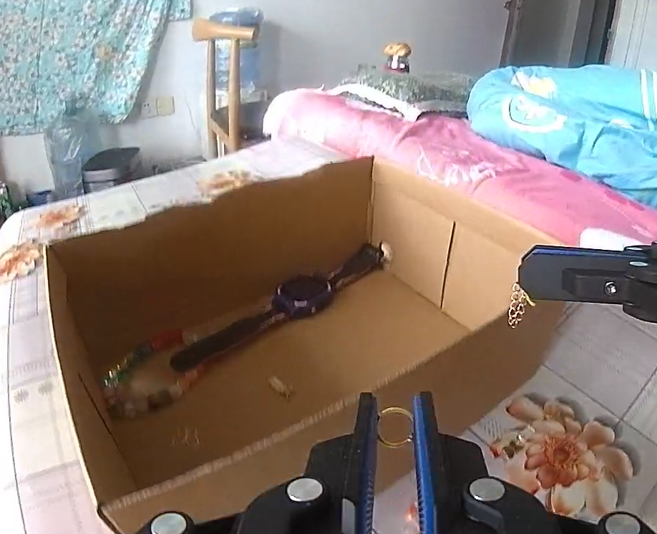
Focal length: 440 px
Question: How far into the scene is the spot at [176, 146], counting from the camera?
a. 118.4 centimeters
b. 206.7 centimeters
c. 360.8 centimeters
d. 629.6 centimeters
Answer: b

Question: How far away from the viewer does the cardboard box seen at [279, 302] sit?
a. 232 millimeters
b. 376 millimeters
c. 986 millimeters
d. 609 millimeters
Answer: b

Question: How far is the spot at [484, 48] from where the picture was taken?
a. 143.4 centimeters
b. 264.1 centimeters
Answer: b

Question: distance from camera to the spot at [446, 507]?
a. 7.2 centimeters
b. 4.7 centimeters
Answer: a

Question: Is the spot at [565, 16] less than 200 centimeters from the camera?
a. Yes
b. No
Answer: b

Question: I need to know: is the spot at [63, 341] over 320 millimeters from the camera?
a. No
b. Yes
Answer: a

